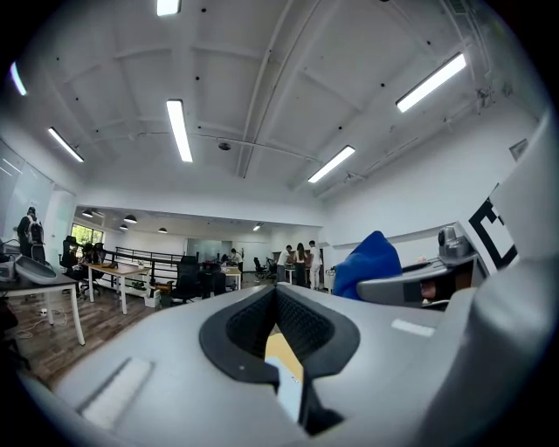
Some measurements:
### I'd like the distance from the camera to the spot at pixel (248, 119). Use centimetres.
About 191.2cm.

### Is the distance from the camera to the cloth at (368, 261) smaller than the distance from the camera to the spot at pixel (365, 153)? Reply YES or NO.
YES.

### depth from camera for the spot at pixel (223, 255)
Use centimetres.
About 526.0cm.

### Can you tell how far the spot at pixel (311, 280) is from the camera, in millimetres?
About 4125mm.

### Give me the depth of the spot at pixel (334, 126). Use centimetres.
About 206.1cm.

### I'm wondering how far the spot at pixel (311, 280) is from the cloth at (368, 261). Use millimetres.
About 4562mm.

